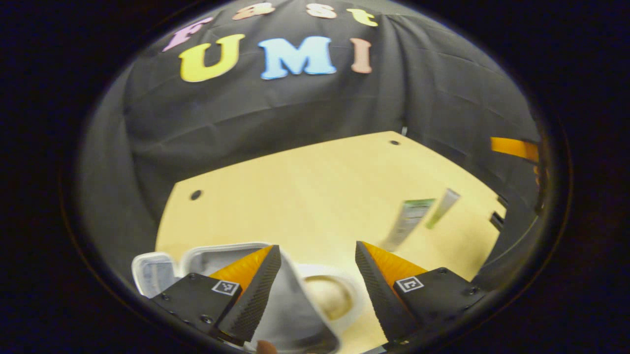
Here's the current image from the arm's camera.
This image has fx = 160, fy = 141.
In camera coordinates, the pale yellow wooden tabletop at (x=315, y=196) has a depth of 45.7 centimetres.
Of the spot at pixel (x=275, y=144) and the spot at pixel (x=346, y=248), the shallower in depth is the spot at pixel (x=346, y=248).
Between the spot at pixel (x=323, y=128) and the spot at pixel (x=374, y=179), the greater distance from the camera belongs to the spot at pixel (x=323, y=128).
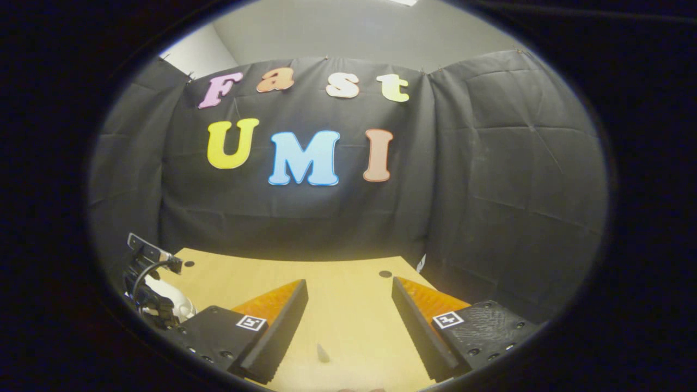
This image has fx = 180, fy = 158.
In camera coordinates, the spot at pixel (x=383, y=135) has a depth of 82.8 centimetres.
Of the spot at pixel (x=301, y=144) and the spot at pixel (x=357, y=225), the shallower in depth is the spot at pixel (x=301, y=144).
Between the spot at pixel (x=348, y=168) and the spot at pixel (x=257, y=285), the greater distance from the camera belongs to the spot at pixel (x=348, y=168).
